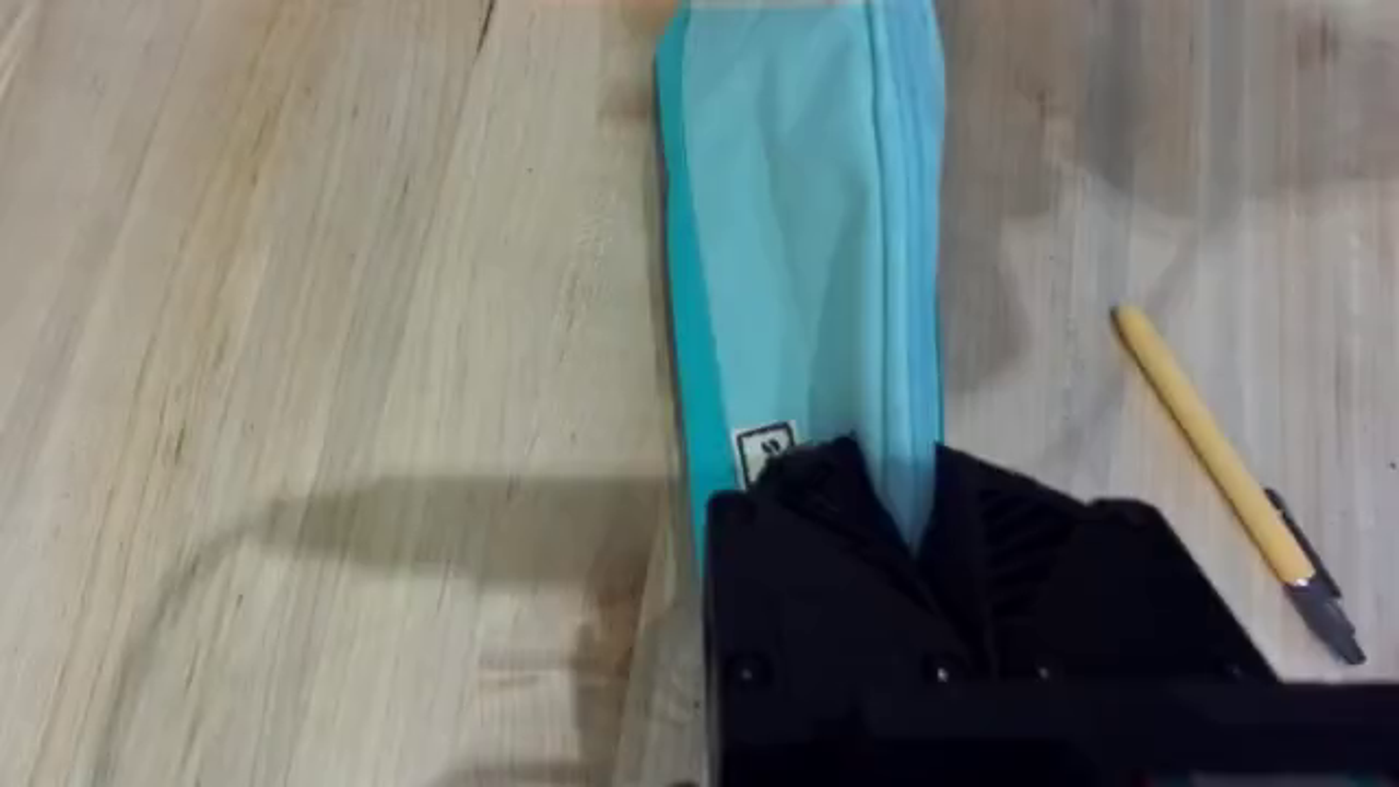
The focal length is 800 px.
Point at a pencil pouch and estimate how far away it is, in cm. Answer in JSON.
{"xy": [798, 86], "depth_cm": 20.0}
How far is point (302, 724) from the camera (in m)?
0.230
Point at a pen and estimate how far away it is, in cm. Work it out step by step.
Location: (1314, 593)
Edge pixels: (1127, 306), (1358, 662)
Size in the image = √((1358 − 1127)² + (662 − 306)²) = 424 px
Physical size ≈ 14.5 cm
Distance = focal length × physical size ÷ size in the image = 800 × 14.5 ÷ 424 = 27.4 cm
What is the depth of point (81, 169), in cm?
25.1
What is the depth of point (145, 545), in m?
0.233
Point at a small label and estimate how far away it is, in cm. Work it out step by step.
Location: (750, 444)
Edge pixels: (737, 460), (792, 447)
Size in the image = √((792 − 737)² + (460 − 447)²) = 57 px
Physical size ≈ 1.5 cm
Distance = focal length × physical size ÷ size in the image = 800 × 1.5 ÷ 57 = 21.1 cm
